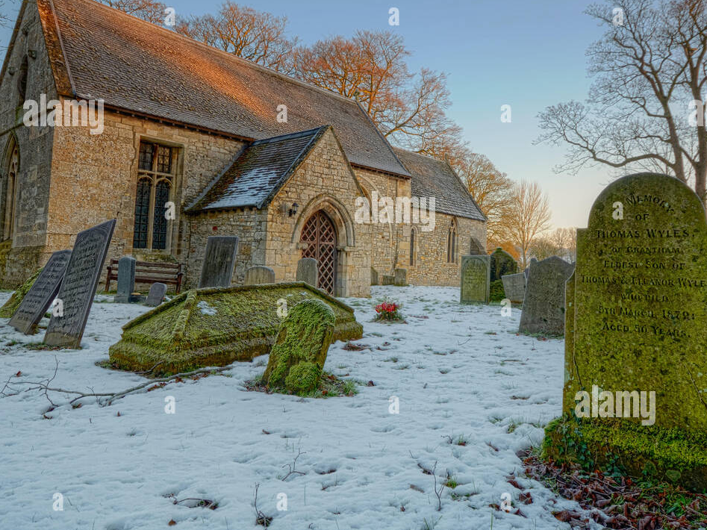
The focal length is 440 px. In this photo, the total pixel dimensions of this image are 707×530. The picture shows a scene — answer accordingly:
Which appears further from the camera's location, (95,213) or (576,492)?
(95,213)

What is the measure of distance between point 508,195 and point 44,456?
122 feet

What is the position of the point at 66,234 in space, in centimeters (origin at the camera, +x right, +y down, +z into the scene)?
(-744, -85, 1238)

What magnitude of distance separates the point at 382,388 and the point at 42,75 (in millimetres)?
14277

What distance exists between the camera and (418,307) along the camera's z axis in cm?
1149

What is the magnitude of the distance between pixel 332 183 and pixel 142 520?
463 inches

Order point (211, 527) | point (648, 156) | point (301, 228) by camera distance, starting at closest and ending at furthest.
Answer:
1. point (211, 527)
2. point (301, 228)
3. point (648, 156)

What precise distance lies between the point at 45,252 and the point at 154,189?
3.27 metres

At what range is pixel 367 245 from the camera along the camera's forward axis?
14.5 meters

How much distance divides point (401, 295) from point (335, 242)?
307 centimetres

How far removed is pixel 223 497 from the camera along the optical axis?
2.38m

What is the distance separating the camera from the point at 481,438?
318cm

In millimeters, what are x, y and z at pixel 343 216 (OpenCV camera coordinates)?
(-274, -1543, 13804)

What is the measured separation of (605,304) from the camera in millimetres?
2841

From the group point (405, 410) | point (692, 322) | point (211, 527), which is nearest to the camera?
point (211, 527)

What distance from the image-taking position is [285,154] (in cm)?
1345

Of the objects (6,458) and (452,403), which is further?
(452,403)

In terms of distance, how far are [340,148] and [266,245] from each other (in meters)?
4.08

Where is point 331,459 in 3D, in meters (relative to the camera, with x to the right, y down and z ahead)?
(-0.13, 1.21, 2.86)

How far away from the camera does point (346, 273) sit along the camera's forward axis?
14123 mm

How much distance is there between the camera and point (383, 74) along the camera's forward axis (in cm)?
2763

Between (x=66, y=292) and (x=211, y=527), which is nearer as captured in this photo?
(x=211, y=527)

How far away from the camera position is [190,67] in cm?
1649
